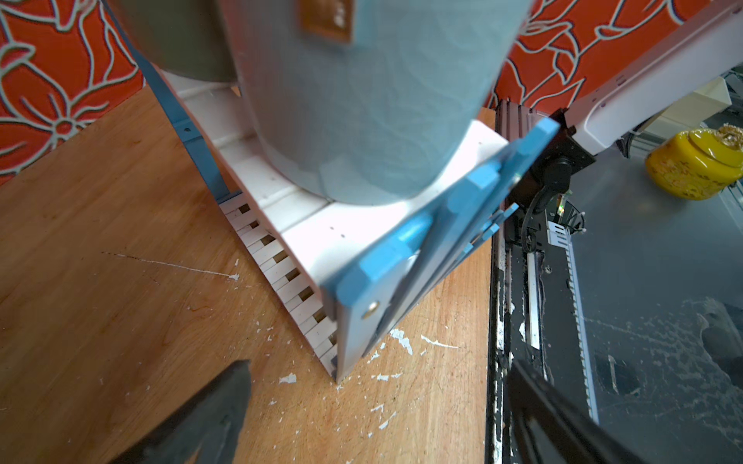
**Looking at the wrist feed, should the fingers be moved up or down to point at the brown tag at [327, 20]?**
up

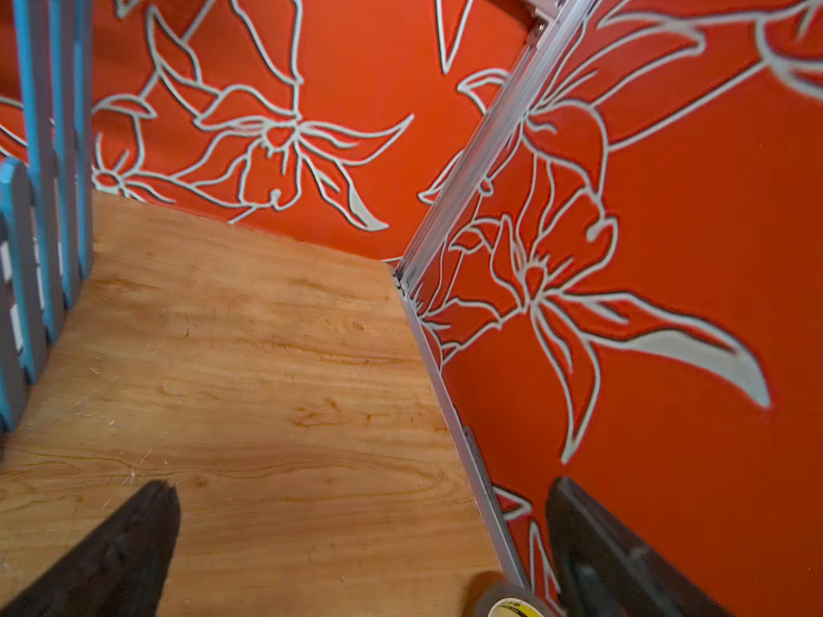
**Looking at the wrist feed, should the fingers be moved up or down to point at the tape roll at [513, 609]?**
down

